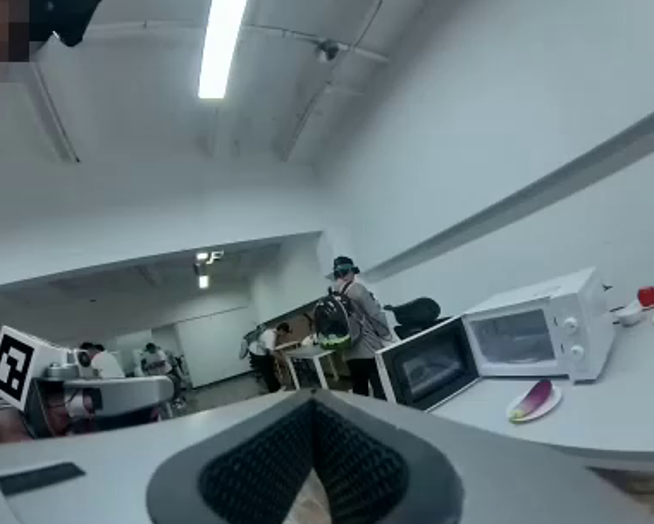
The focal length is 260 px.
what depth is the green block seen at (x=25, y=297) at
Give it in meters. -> Not found.
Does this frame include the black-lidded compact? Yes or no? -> No.
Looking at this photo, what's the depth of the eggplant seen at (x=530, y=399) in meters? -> 0.53
